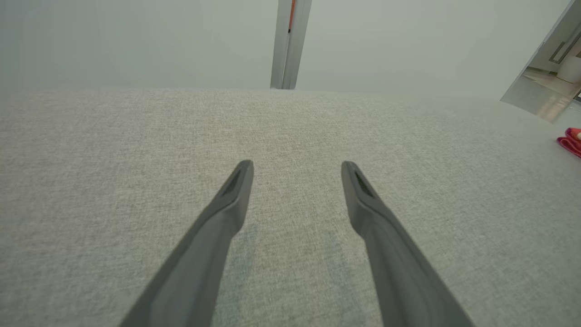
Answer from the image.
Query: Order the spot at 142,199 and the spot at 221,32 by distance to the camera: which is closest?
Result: Looking at the spot at 142,199 and the spot at 221,32, what sits nearer the lens is the spot at 142,199.
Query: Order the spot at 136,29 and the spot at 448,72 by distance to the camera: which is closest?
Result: Looking at the spot at 136,29 and the spot at 448,72, what sits nearer the lens is the spot at 136,29.
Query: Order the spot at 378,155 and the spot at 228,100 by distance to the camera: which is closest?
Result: Looking at the spot at 378,155 and the spot at 228,100, what sits nearer the lens is the spot at 378,155.
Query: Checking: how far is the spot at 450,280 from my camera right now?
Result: The spot at 450,280 has a depth from the camera of 0.124m.
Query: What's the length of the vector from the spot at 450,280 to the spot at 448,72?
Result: The real-world distance between the spot at 450,280 and the spot at 448,72 is approximately 0.868m.
